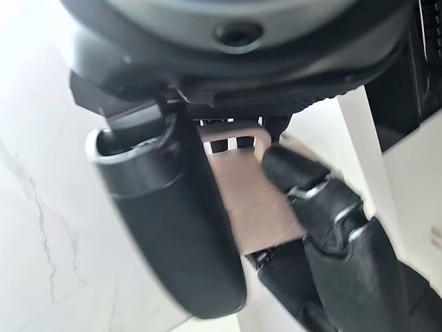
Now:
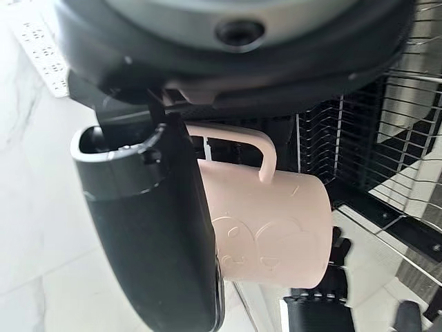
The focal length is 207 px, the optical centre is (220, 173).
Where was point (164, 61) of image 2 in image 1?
on the gripper
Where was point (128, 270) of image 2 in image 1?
on the gripper
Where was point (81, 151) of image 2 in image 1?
on the gripper
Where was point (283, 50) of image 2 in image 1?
on the gripper
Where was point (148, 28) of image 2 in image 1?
on the gripper
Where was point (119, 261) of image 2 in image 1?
on the gripper
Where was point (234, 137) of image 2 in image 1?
moved
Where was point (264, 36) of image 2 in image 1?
on the gripper
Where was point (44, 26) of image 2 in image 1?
out of view
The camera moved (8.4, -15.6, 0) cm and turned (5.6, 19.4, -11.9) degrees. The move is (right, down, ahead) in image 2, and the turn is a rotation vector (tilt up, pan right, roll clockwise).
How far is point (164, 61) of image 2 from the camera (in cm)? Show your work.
In image 1: it moves with the camera, so can't triangulate
Depth ~ 4.4 cm
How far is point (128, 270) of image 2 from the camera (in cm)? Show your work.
In image 1: it moves with the camera, so can't triangulate
Depth ~ 6.2 cm
